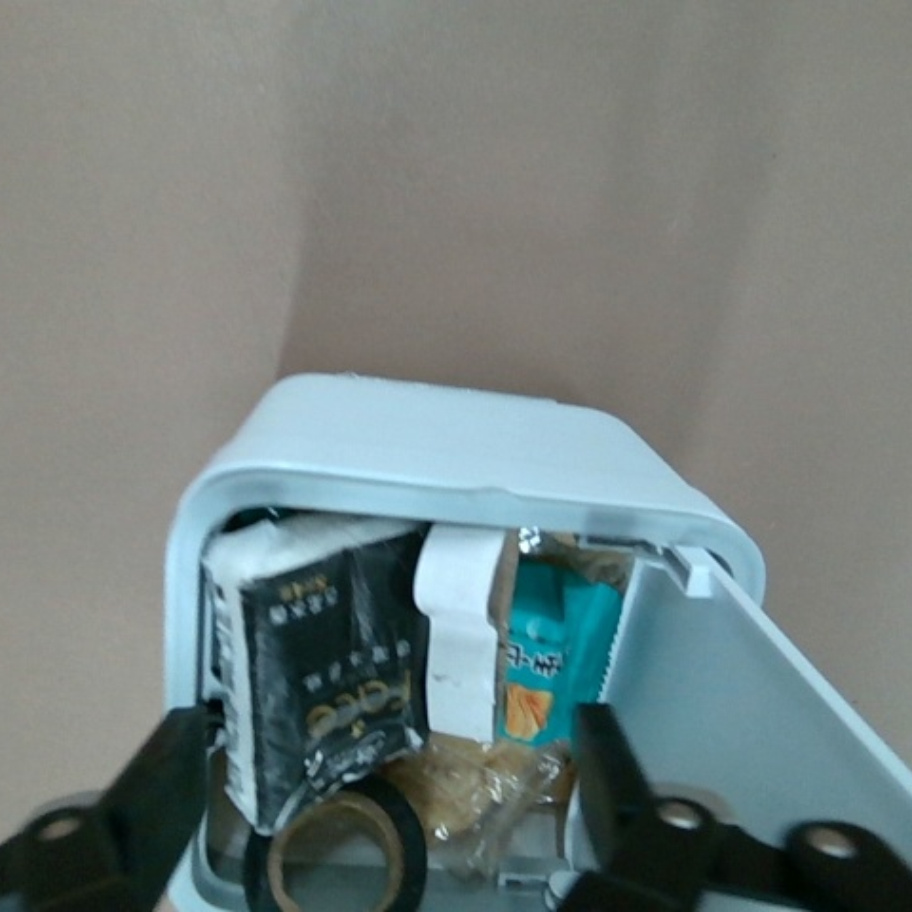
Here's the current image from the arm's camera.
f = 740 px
How far is it from the fingertips to the black tape roll? (Unit: centimetres)

6.9

